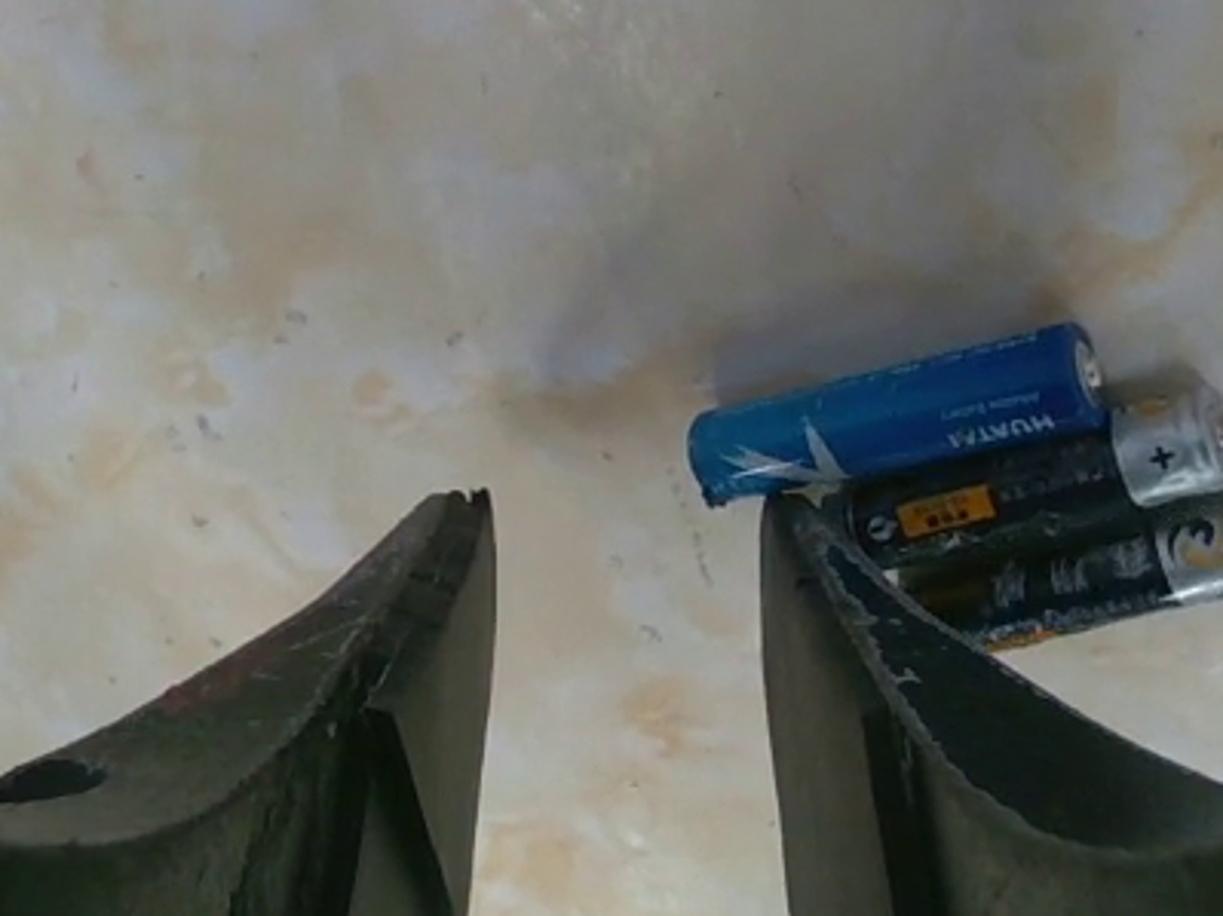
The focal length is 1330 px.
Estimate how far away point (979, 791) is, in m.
0.07
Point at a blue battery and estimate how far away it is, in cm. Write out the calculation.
Location: (936, 408)
Endpoints: (691, 456), (1100, 373)
Size in the image = sqrt((1100 - 691)^2 + (456 - 373)^2) = 417 px
Actual size: about 4.3 cm
Depth = focal length * actual size / size in the image = 1330 * 4.3 / 417 = 13.7 cm
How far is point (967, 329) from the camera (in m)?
0.13
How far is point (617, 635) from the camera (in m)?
0.17
